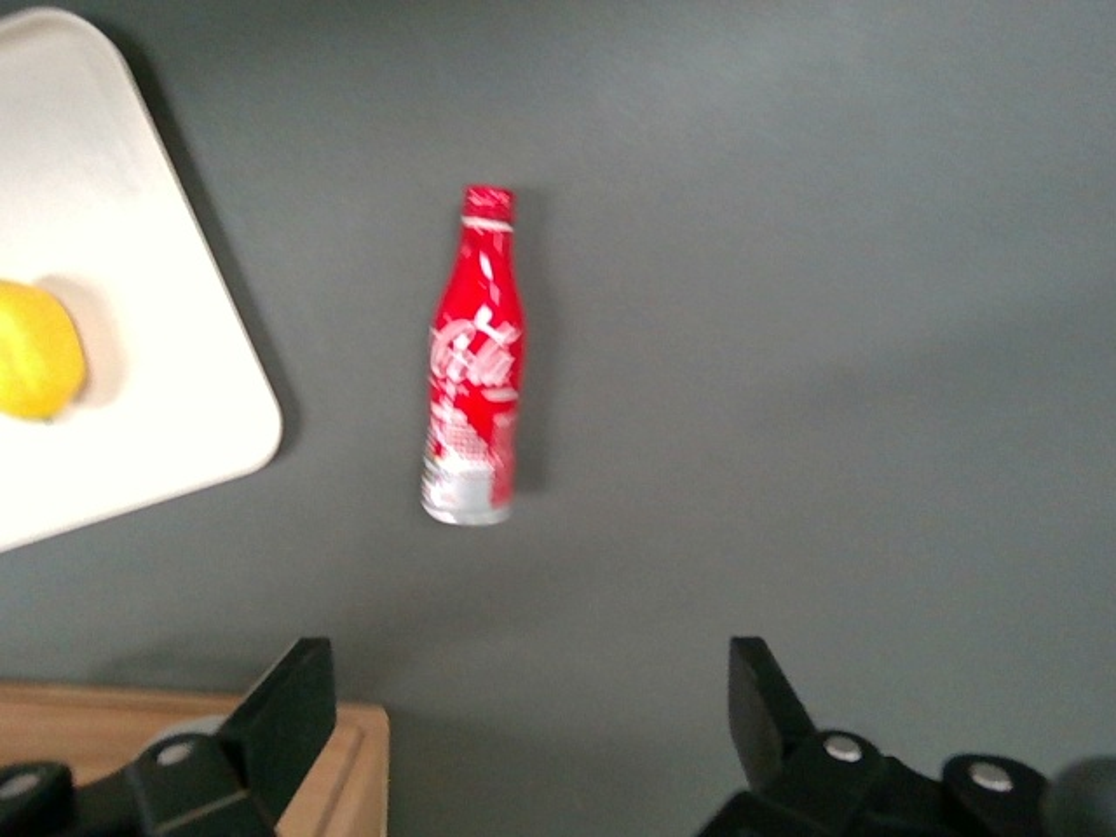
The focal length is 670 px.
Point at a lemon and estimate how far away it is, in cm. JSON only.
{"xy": [40, 347], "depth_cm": 36.3}
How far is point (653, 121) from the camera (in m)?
0.38
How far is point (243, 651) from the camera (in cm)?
45.6
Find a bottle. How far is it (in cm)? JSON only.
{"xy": [478, 326], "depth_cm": 35.2}
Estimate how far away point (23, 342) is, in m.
0.36
